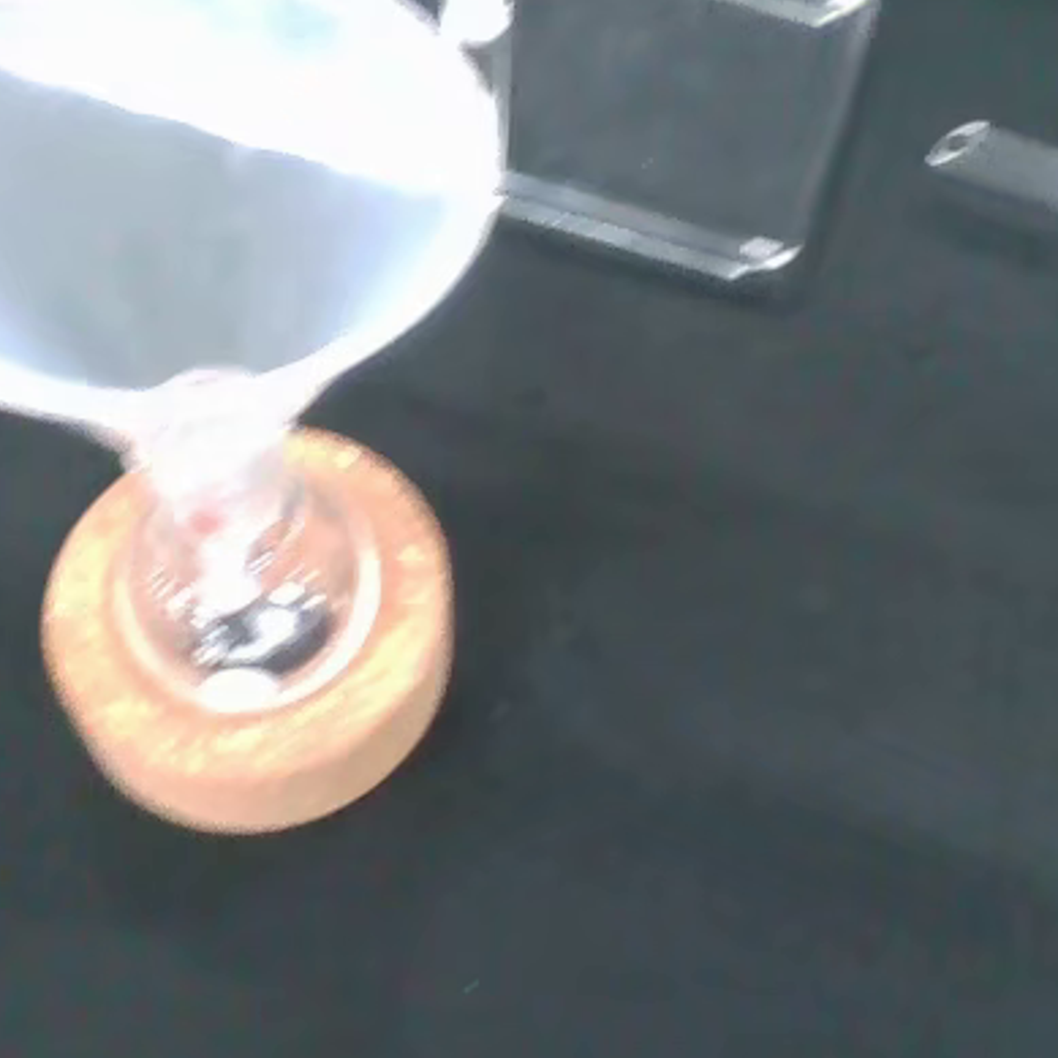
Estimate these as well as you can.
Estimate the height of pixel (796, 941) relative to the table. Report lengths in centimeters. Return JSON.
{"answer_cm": 0.0}

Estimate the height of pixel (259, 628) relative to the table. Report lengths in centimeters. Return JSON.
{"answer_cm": 3.8}

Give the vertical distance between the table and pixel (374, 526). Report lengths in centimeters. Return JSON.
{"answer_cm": 3.2}

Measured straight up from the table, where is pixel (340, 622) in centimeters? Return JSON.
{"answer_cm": 3.3}

